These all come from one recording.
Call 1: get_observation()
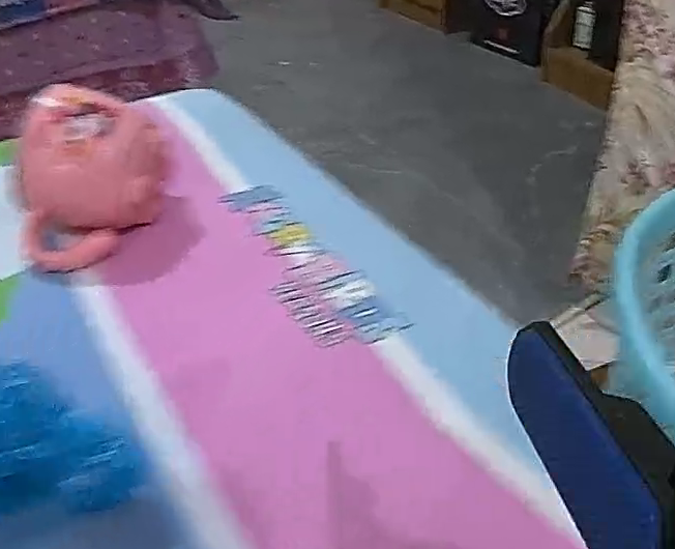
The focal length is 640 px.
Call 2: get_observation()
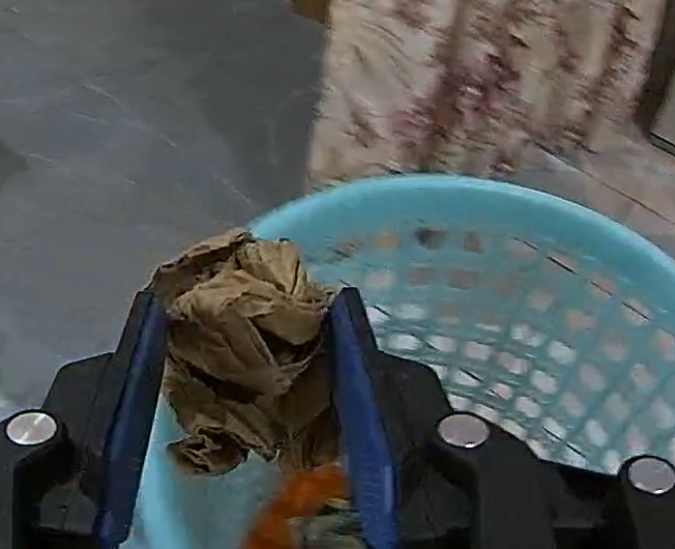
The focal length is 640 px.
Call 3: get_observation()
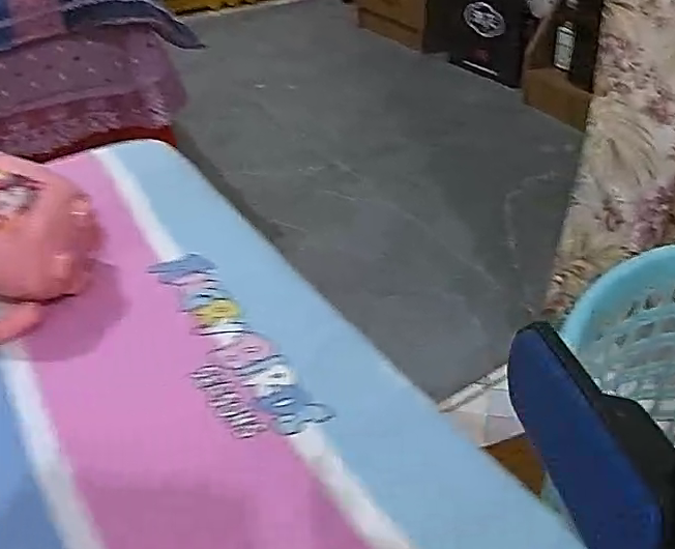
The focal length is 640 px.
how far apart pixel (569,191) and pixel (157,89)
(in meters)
roughly 0.908 m
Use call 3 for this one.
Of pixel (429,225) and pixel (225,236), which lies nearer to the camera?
pixel (225,236)
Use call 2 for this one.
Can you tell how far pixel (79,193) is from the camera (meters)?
roughly 1.001 m
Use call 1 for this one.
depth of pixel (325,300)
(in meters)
roughly 0.305 m
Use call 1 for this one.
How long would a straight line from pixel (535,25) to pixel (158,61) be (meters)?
roughly 1.198 m
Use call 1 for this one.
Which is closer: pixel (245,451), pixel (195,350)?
pixel (245,451)
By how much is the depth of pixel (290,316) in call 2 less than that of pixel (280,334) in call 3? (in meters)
0.211 m
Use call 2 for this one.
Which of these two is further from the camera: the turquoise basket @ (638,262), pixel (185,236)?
pixel (185,236)
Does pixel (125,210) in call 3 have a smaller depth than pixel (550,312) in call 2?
no
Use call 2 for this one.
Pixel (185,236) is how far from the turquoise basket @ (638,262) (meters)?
roughly 0.790 m
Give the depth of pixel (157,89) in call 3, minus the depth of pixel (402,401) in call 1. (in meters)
0.749 m
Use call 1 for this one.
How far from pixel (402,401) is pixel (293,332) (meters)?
roughly 0.060 m
